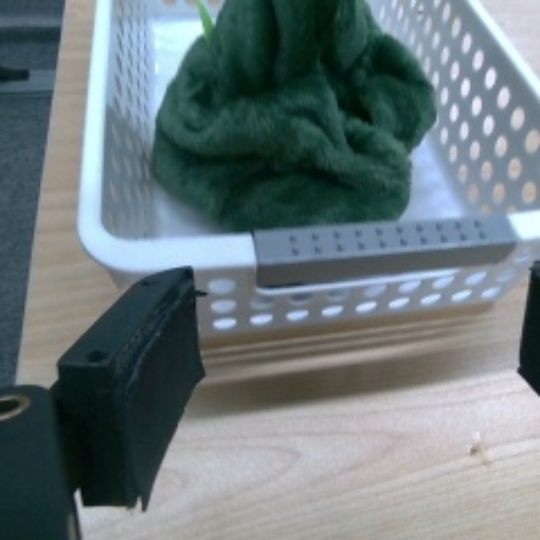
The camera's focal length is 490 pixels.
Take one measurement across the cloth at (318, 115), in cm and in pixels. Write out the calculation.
Physical size ≈ 12.1 cm
Endpoints: (158, 115), (435, 115)
Apparent size = 435 − 158 = 277 px
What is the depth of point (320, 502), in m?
0.171
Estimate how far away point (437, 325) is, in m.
0.216
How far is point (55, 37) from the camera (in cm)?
128.8
